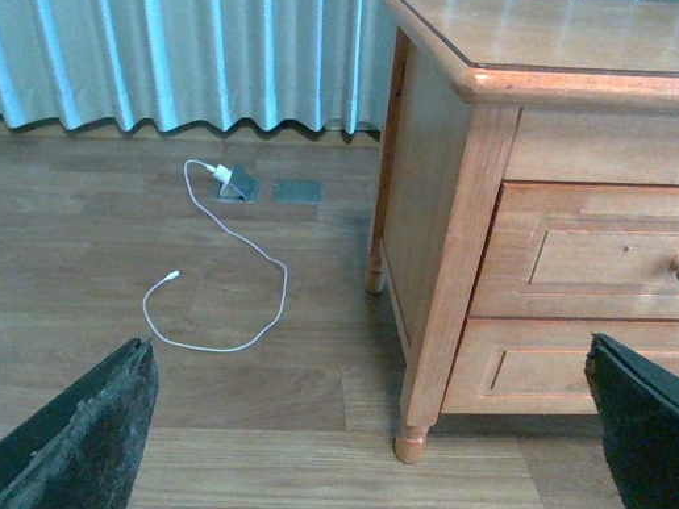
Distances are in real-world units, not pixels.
the spot at (53,271) distance from the spot at (46,153):
635 mm
the spot at (462,237) compared to the spot at (130,430), nearer:
The spot at (130,430)
the spot at (46,153) z distance from camera:
1458 mm
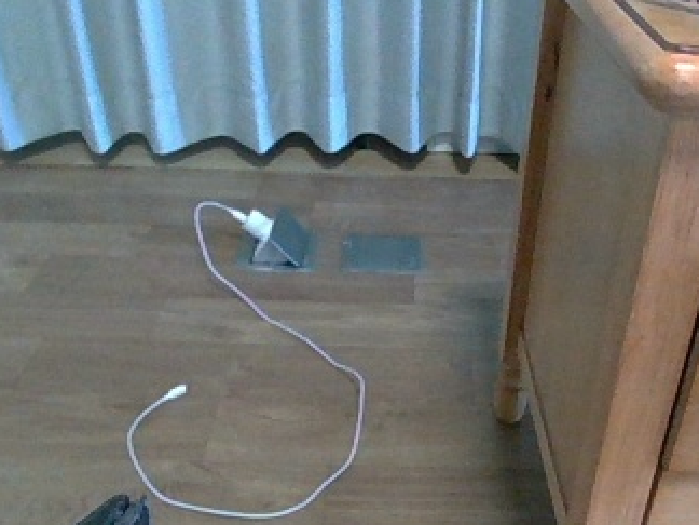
the spot at (514,251) distance from the spot at (307,50):
838 mm
the spot at (57,204) compared to the spot at (195,439), nearer:
The spot at (195,439)
the spot at (236,96) z distance from camera:
1607 mm
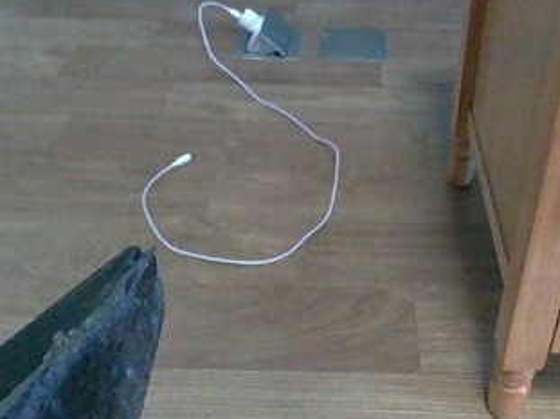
the spot at (191,141) distance from the spot at (497,231):
533 mm
the spot at (391,401) compared to the spot at (335,216), nearer:
The spot at (391,401)
the spot at (497,231) z distance from camera:
692 mm
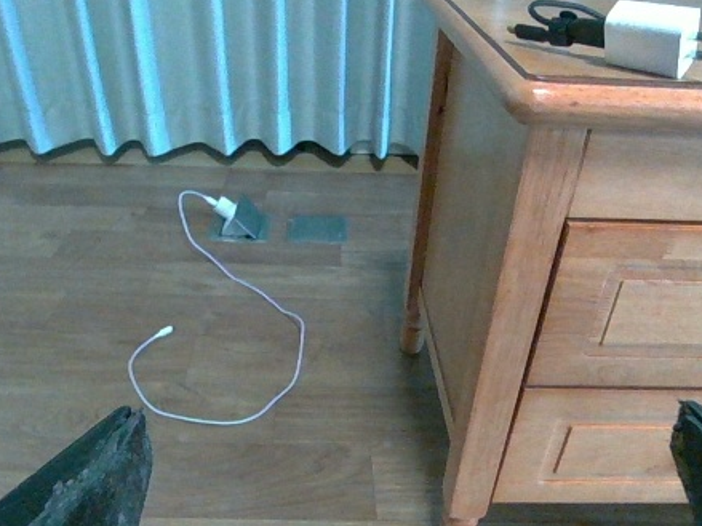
the spot at (123,338) distance from the spot at (470,496):
622 mm
the spot at (123,338) compared to the spot at (470,496), nearer:
The spot at (470,496)
the spot at (466,31) z distance from camera:
518 mm
